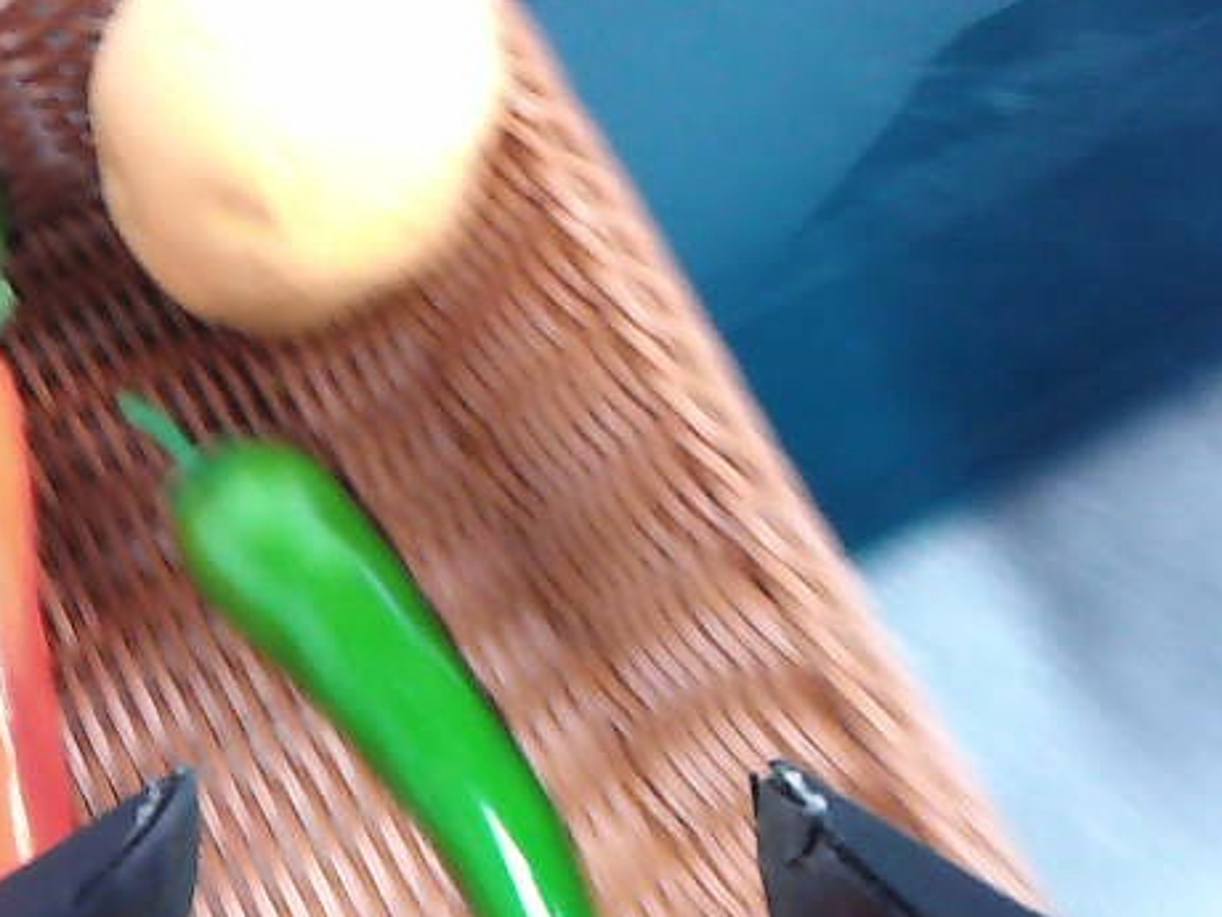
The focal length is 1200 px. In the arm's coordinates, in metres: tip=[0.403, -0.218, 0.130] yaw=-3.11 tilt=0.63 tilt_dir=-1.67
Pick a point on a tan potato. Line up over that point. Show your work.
Tan potato: at (298, 112)
Where the gripper would land: (439, 839)
Offset right in the image ≈ -0.025 m
Offset up in the image ≈ 0.109 m
Image right, in the arm's axes = (cos(yaw), sin(yaw)) = (cos(-3.11), sin(-3.11)) = (-1.000, -0.032)
Image up, in the arm's axes = (-sin(yaw), cos(yaw)) = (0.032, -1.000)
Move = offset right * image right + offset up * image up = -0.025 * (-1.000, -0.032) + 0.109 * (0.032, -1.000) = (0.028, -0.108) m
New position = tip + move = (0.403, -0.218) + (0.028, -0.108) = (0.431, -0.326) m
Length of the move = sqrt(0.028^2 + (-0.108)^2) = 0.112 m
Lined up before the move (within 0.02 m)? 0.112 >= 0.02, so no
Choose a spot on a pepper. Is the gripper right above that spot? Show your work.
Pepper: at (413, 697)
Where the gripper would land: (439, 839)
Offset right in the image ≈ -0.004 m
Offset up in the image ≈ 0.024 m
Image right, in the arm's axes = (cos(yaw), sin(yaw)) = (cos(-3.11), sin(-3.11)) = (-1.000, -0.032)
Image up, in the arm's axes = (-sin(yaw), cos(yaw)) = (0.032, -1.000)
Move = offset right * image right + offset up * image up = -0.004 * (-1.000, -0.032) + 0.024 * (0.032, -1.000) = (0.005, -0.024) m
New position = tip + move = (0.403, -0.218) + (0.005, -0.024) = (0.408, -0.242) m
Length of the move = sqrt(0.005^2 + (-0.024)^2) = 0.025 m
Lined up (within 0.02 m)? 0.025 >= 0.02, so no
